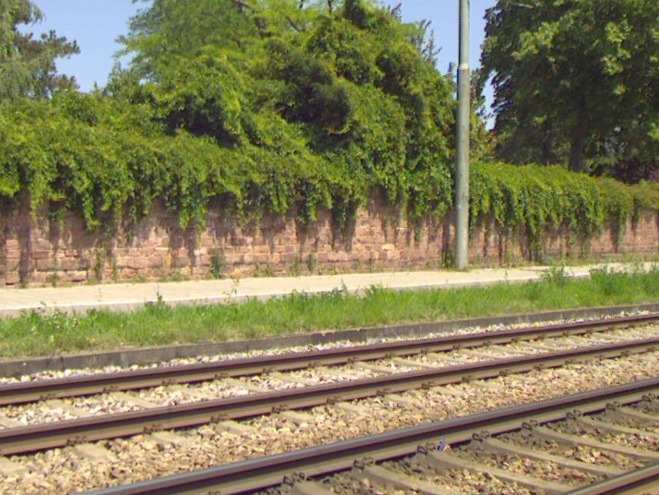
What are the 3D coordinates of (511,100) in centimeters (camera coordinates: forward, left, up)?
(4782, -875, 696)

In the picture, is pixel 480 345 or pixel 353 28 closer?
pixel 480 345

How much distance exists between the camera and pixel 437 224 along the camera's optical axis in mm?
23847

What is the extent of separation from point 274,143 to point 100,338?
10542 mm

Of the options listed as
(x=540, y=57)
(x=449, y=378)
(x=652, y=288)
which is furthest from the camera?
(x=540, y=57)

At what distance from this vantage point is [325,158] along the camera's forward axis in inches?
810

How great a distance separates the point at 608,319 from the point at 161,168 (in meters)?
7.76

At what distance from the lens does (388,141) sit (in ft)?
71.4

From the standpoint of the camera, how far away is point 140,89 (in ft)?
61.4

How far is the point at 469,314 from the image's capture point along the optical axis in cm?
1384

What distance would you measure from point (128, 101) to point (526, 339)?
31.8ft

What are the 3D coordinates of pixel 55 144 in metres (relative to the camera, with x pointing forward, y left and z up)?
(14.94, 4.44, 1.61)

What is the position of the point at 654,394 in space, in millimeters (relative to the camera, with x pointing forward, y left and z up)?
(8967, -2870, -1263)

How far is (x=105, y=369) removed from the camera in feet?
29.9

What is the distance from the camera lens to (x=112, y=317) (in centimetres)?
1033

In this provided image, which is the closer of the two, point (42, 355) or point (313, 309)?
point (42, 355)

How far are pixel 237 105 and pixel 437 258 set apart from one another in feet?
24.6

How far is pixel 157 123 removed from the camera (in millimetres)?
18740

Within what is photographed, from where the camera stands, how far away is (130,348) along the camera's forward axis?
9.46 m

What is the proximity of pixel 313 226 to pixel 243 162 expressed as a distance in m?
2.67

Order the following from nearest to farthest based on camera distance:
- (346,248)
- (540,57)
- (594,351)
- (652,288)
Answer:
(594,351) < (652,288) < (346,248) < (540,57)

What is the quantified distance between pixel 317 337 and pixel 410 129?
11920mm

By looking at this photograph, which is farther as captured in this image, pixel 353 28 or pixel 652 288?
pixel 353 28
